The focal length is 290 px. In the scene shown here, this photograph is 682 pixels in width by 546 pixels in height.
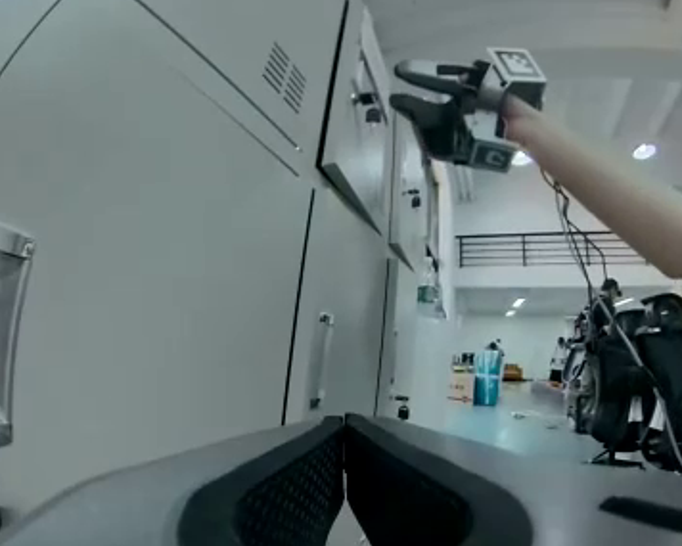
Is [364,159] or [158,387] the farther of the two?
[364,159]

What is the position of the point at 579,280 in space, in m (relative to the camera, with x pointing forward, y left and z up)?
(4.851, -4.724, -0.148)

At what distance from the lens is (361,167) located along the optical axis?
440mm

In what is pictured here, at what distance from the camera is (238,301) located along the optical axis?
0.234m

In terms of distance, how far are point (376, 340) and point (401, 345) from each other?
14.4 cm

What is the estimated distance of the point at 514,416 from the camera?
3161mm

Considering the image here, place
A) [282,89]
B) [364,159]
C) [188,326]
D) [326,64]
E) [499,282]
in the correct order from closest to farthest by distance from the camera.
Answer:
[188,326] < [282,89] < [326,64] < [364,159] < [499,282]

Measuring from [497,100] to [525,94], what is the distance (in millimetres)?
50

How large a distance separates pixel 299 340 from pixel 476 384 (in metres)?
4.677

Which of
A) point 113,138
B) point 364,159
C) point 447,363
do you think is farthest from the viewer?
point 447,363

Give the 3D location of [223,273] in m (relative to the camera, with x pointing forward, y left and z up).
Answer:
(0.220, 0.094, 0.000)

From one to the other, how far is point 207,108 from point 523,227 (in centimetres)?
655.0

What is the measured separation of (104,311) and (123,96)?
13.4 cm

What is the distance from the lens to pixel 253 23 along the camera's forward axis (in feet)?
0.778

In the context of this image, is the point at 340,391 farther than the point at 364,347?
No

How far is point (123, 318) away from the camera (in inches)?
5.81

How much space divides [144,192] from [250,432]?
21.7cm

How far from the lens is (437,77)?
0.313 meters

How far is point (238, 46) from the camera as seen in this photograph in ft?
0.729

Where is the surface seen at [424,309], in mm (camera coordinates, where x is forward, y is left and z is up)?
(925, -272, -119)

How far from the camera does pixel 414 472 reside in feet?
0.220

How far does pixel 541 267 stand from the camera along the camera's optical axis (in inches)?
207.19
